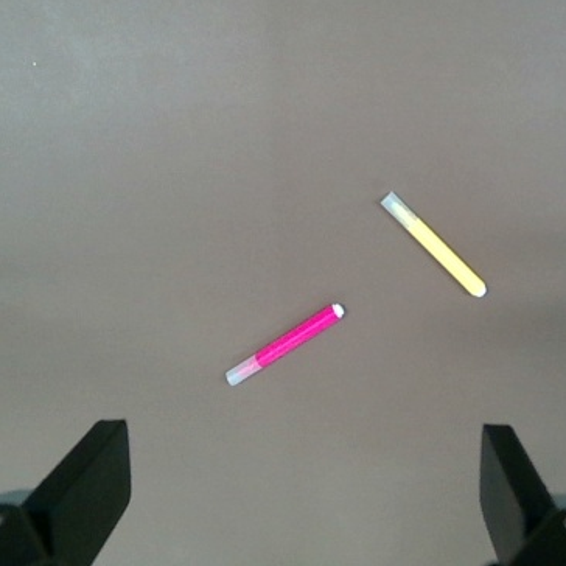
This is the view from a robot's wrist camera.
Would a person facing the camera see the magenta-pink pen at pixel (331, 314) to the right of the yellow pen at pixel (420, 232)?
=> yes
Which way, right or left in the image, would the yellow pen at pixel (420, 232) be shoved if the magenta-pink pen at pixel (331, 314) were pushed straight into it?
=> right
